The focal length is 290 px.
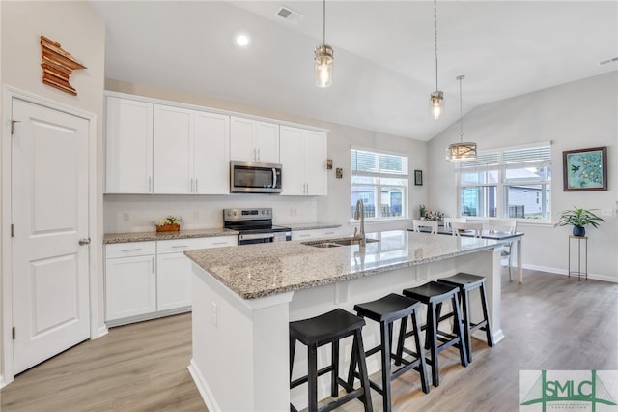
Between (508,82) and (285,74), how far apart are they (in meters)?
3.90

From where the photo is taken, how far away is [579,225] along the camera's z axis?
4676 mm

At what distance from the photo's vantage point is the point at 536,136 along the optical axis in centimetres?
539

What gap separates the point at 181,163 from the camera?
11.9 ft

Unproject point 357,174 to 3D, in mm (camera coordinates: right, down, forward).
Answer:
(966, -622, 5836)

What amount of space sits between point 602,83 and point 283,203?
544 centimetres

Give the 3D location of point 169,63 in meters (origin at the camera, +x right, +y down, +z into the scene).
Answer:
(-1.65, -1.69, 3.49)

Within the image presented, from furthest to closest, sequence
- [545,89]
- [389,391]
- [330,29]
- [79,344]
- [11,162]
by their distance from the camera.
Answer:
[545,89] → [330,29] → [79,344] → [11,162] → [389,391]

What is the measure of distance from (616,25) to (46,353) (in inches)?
268

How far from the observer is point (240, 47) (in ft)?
11.6

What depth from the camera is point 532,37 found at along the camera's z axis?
12.4 feet

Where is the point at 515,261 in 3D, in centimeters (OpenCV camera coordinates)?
(394, 106, 563)

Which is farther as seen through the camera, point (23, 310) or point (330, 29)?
point (330, 29)

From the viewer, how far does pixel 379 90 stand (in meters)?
4.97

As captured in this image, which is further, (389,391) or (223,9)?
(223,9)

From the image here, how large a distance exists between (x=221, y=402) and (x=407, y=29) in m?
4.10

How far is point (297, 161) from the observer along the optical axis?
464cm

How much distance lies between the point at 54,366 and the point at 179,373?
105 centimetres

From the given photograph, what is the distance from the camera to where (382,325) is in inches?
69.3

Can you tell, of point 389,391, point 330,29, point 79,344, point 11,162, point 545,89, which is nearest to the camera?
point 389,391

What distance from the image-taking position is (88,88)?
273 centimetres

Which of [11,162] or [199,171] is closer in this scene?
[11,162]

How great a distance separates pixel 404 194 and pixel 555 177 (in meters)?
2.68
